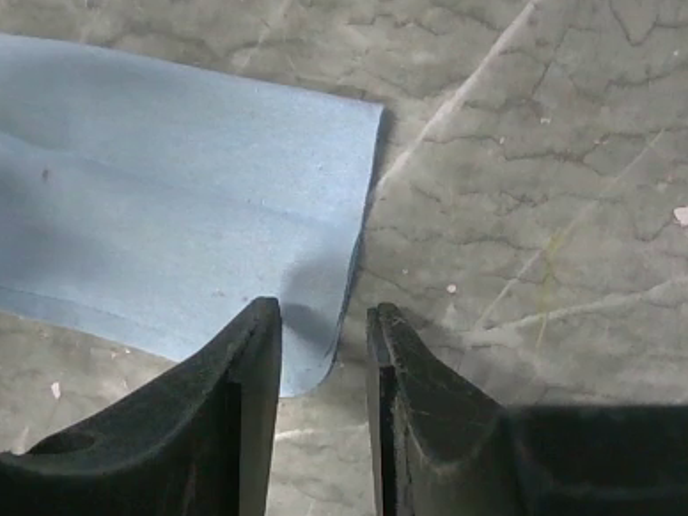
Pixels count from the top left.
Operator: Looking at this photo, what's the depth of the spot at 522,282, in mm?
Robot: About 144 mm from the camera.
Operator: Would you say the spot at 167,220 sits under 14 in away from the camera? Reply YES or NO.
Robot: YES
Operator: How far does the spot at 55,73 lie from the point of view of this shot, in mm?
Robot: Around 158 mm.
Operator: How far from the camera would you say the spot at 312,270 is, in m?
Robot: Roughly 0.154 m.
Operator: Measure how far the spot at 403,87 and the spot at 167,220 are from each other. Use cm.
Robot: Roughly 6.2 cm in a straight line.
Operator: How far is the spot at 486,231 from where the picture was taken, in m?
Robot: 0.144 m or so.
